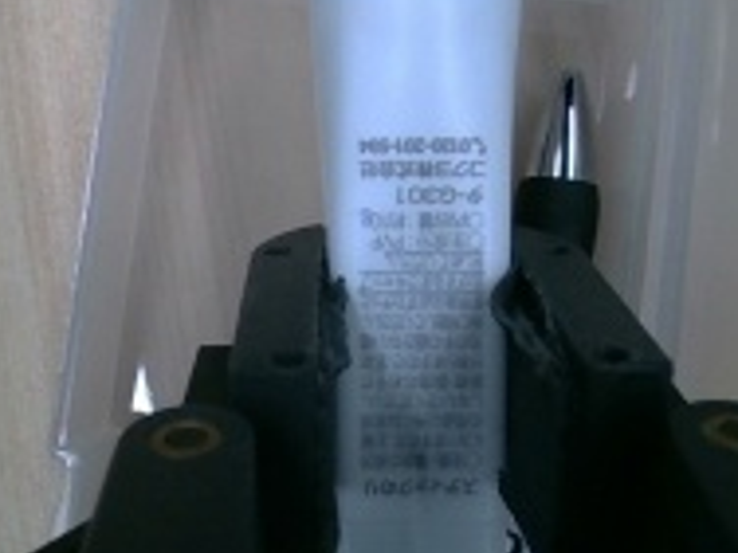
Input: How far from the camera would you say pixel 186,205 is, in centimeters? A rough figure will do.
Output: About 13 centimeters.
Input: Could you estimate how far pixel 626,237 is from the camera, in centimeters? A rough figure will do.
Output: 13 centimeters, roughly.
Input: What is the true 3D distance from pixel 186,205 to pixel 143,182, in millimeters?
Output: approx 7 millimeters
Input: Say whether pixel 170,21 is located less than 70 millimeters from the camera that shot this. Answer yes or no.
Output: no
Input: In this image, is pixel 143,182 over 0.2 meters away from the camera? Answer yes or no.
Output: no
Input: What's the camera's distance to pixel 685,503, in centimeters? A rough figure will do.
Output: About 7 centimeters from the camera.
